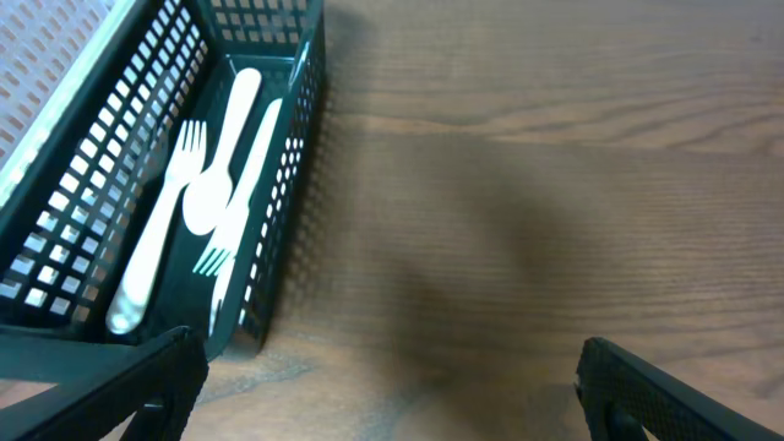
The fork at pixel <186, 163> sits 267 millimetres from the gripper's fingertips.
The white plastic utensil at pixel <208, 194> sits 235 millimetres from the gripper's fingertips.
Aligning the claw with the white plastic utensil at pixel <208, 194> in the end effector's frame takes 130 millimetres to the left and 31 millimetres down.
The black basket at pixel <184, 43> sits 327 millimetres from the gripper's fingertips.
